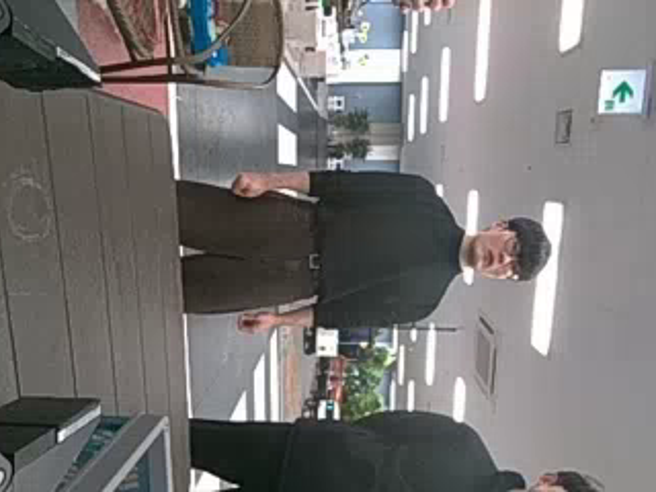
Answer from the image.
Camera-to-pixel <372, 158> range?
5.93 metres
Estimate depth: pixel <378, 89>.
5.75 metres
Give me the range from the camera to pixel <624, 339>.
2.56 metres
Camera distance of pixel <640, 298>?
2.44 metres
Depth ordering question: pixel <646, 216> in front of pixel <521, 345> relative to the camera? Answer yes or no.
yes
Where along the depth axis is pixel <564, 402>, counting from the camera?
3.14 metres
